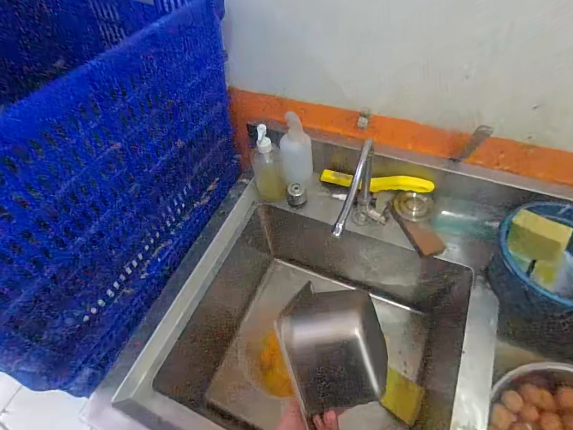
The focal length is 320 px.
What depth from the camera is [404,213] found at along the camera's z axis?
723mm

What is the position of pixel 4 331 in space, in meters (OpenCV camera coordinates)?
(-0.352, 0.145, 0.402)

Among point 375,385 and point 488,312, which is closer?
point 375,385

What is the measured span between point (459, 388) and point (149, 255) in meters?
0.60

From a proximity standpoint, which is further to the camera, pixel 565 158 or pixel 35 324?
pixel 565 158

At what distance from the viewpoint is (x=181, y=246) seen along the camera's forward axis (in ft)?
2.29

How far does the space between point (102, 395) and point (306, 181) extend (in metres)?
0.58

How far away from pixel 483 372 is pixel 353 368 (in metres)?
0.29

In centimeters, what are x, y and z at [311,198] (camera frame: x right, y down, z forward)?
(6.2, -4.1, 79.0)

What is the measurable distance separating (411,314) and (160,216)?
68.1 centimetres

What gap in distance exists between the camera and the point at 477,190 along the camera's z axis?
0.78 meters

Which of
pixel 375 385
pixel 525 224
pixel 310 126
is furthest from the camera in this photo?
pixel 310 126

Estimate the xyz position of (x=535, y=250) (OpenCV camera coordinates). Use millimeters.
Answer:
(454, 64, 587)

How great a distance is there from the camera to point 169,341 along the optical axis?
2.069ft

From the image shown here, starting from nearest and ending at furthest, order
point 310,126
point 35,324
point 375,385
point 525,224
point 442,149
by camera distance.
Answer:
point 375,385 → point 35,324 → point 525,224 → point 442,149 → point 310,126

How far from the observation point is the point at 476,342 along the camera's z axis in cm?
57.1

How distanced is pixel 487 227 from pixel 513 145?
0.18 meters

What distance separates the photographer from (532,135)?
56.3cm

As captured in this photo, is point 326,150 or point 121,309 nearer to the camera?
point 121,309

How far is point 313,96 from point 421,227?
1.216 feet

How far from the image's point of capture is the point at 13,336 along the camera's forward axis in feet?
1.36

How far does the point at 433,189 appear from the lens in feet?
2.28

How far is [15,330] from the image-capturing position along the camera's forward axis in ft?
1.36
